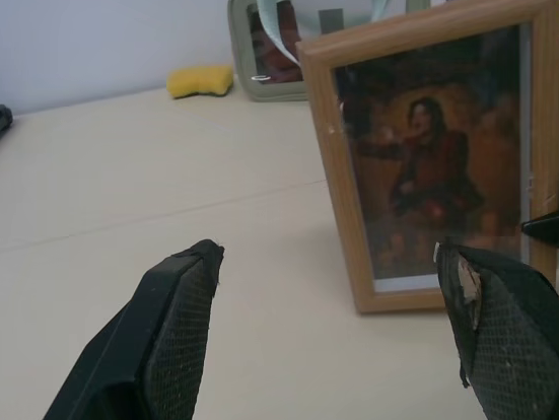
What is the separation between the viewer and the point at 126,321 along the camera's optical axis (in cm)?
6.7

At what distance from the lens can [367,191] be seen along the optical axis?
0.213m

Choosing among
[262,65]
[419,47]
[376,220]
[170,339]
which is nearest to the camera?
[170,339]

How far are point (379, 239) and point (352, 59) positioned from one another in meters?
0.098

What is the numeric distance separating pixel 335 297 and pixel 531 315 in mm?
202

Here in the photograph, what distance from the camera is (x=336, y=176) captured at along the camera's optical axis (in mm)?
211

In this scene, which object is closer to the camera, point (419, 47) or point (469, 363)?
point (469, 363)

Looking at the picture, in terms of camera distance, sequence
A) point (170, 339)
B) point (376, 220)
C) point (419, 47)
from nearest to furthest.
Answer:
point (170, 339) → point (419, 47) → point (376, 220)

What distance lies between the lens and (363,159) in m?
0.205

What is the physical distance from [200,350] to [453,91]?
0.162 m

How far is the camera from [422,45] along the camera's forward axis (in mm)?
175

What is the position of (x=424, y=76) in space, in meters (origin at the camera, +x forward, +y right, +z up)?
(0.182, 0.067, 0.062)

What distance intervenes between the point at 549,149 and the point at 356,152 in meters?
0.092

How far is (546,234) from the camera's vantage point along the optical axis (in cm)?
20.0

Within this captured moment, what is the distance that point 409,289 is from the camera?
23.4 centimetres

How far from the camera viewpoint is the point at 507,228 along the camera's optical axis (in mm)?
208

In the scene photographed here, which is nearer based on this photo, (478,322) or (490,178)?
(478,322)

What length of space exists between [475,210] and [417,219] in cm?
3.0

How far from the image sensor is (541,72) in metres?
0.171

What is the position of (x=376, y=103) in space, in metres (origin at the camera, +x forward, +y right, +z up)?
(0.191, 0.047, 0.051)

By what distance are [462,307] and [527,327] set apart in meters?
0.024

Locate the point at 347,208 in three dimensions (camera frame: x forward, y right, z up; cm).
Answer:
(21.8, 3.7, 0.1)

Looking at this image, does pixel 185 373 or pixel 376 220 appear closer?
pixel 185 373
